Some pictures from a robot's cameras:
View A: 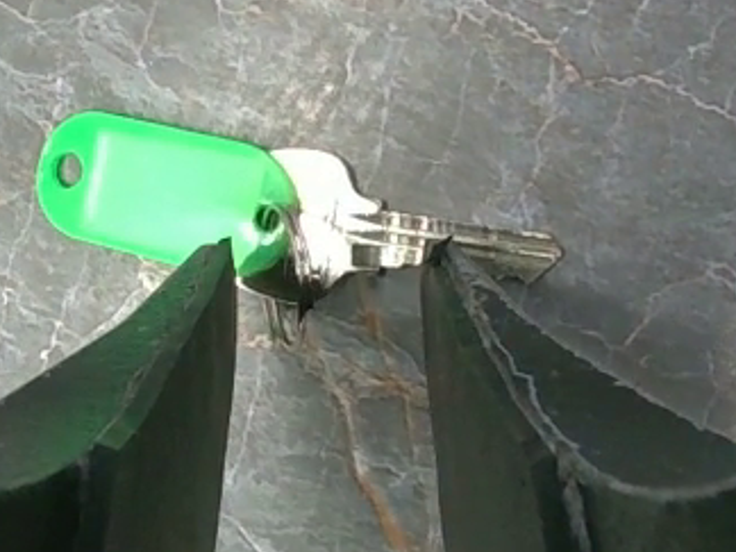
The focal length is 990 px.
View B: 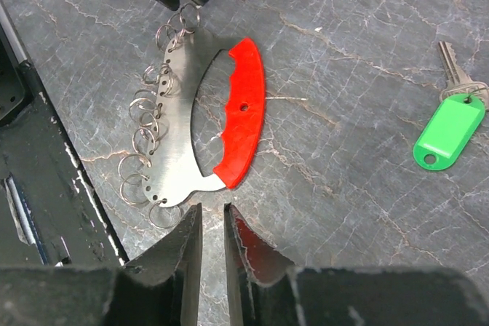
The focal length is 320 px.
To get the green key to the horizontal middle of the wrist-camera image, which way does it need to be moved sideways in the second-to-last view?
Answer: Right.
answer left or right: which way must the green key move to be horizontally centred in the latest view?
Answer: Left.
